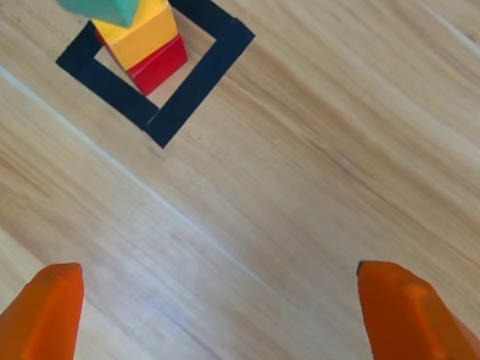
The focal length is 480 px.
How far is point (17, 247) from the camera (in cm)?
34.7
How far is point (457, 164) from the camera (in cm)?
32.4
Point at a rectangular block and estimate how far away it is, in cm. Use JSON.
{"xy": [149, 73], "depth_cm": 31.4}
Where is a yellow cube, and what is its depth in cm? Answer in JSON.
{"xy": [130, 45], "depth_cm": 27.1}
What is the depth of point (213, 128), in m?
0.336
